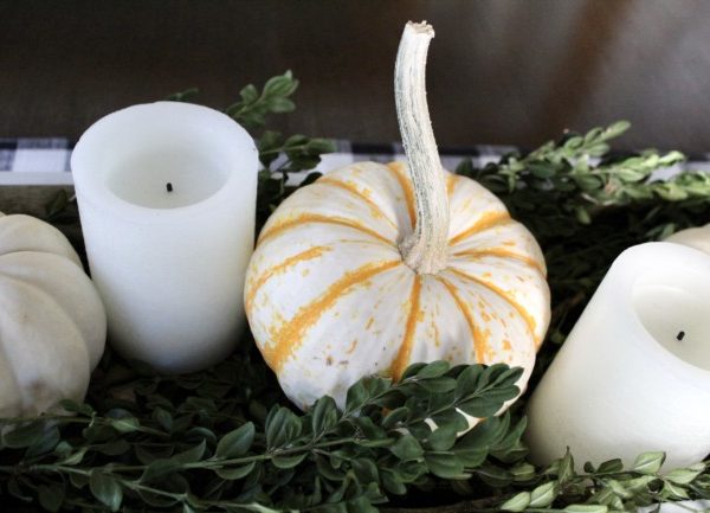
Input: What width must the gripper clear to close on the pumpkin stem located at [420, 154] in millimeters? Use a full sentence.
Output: The real-world width of the pumpkin stem located at [420, 154] is close to 12 millimeters.
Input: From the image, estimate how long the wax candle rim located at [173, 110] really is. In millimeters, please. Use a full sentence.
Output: Measured along its longest side, the wax candle rim located at [173, 110] is about 75 millimeters.
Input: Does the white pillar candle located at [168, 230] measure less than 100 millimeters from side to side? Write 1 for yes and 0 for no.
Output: 1
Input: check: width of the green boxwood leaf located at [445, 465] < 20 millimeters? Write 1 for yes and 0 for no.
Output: 1
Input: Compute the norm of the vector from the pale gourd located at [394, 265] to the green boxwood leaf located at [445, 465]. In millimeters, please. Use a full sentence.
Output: The pale gourd located at [394, 265] and the green boxwood leaf located at [445, 465] are 92 millimeters apart.
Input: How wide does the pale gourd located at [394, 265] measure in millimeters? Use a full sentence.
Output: A grasp on the pale gourd located at [394, 265] requires a jaw opening of about 113 millimeters.
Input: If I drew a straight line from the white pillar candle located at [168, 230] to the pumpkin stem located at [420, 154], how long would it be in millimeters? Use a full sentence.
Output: The distance from the white pillar candle located at [168, 230] to the pumpkin stem located at [420, 154] is 103 millimeters.
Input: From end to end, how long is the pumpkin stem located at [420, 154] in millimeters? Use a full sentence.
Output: At its longest, the pumpkin stem located at [420, 154] measures roughly 99 millimeters.
